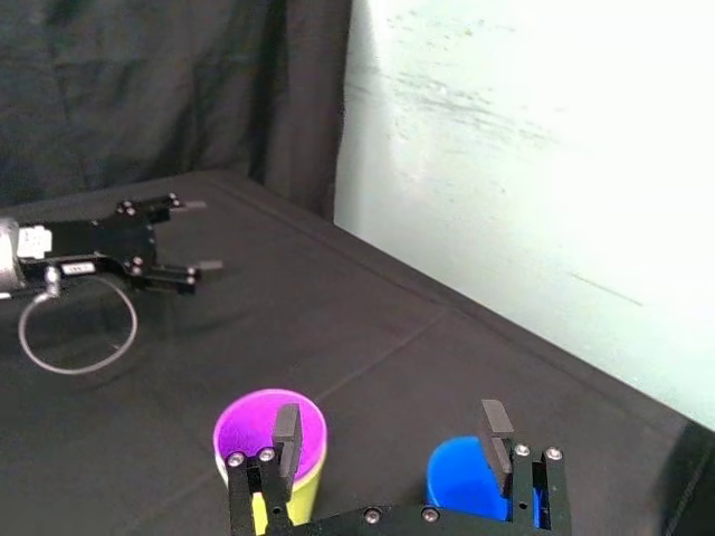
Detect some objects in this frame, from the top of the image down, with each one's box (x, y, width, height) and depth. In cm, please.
- yellow and purple cup: [213, 389, 114, 146]; 27.6 cm
- blue cup: [427, 437, 111, 90]; 28.6 cm

